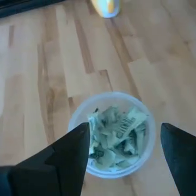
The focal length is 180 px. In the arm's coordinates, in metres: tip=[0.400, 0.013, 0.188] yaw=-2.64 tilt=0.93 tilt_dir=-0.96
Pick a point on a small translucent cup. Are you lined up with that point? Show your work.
Small translucent cup: pixel (111, 133)
Going straight down, the gripper lands at: (132, 165)
Gap right in the picture ≈ -0.023 m
Gap up in the picture ≈ 0.039 m
Picture right, in the arm's axes = (cos(yaw), sin(yaw)) = (cos(-2.64), sin(-2.64)) = (-0.877, -0.481)
Picture up, in the arm's axes = (-sin(yaw), cos(yaw)) = (0.481, -0.877)
Move = gap right × picture right + gap up × picture up = -0.023 × (-0.877, -0.481) + 0.039 × (0.481, -0.877) = (0.039, -0.023) m
Target = tip + move = (0.400, 0.013) + (0.039, -0.023) = (0.439, -0.010) m
Length of the move = √(0.039² + (-0.023)²) = 0.045 m
Lined up (within 0.02 m)? 0.045 ≥ 0.02, so no
